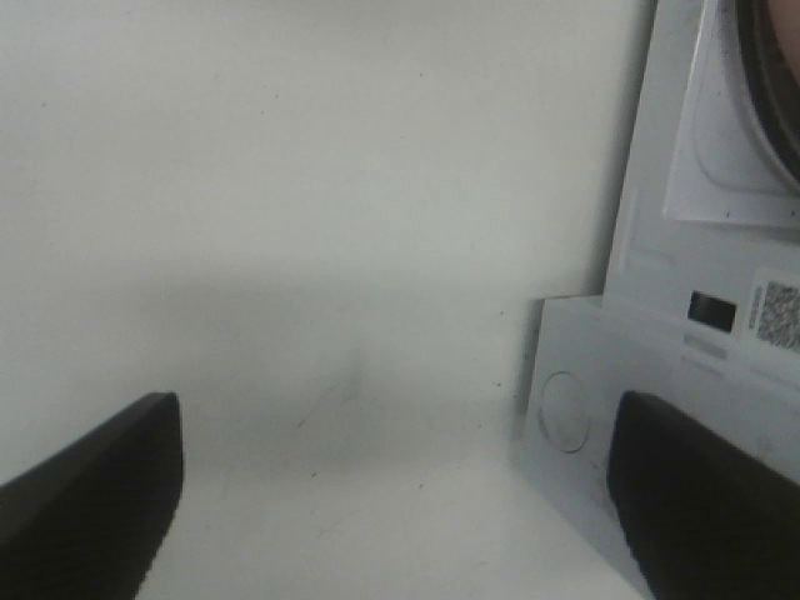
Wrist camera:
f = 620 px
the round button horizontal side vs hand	Right.
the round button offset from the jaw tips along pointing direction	0.147 m.
